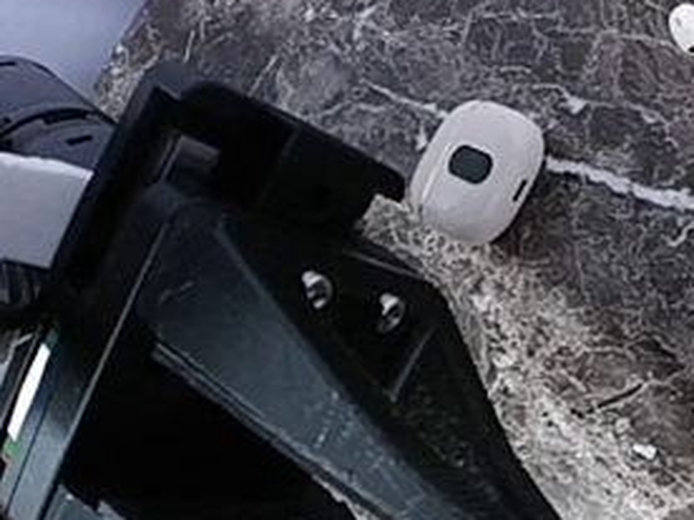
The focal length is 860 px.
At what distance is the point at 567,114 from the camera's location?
1.028 feet

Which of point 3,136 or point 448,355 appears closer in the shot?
point 448,355

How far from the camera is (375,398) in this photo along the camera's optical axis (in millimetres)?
118

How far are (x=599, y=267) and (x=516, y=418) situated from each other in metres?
0.059

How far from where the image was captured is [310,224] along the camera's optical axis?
0.522 ft

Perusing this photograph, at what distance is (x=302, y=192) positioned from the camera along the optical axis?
154 mm

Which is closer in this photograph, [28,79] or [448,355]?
[448,355]

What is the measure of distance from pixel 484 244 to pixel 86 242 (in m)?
0.197

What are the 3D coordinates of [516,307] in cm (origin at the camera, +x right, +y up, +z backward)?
(6.0, -1.7, -30.3)

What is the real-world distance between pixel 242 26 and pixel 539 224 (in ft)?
0.810

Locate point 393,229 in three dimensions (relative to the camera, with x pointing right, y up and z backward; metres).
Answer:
(0.019, 0.012, -0.354)

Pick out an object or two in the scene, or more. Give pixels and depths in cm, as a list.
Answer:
- white case [476, 174]: 30.3 cm

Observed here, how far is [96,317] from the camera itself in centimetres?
13.4

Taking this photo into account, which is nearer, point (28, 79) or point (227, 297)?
point (227, 297)

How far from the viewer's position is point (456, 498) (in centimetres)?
11.1

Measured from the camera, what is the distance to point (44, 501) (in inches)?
5.31

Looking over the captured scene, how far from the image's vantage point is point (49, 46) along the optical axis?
0.603m

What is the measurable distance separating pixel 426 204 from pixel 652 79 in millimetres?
95
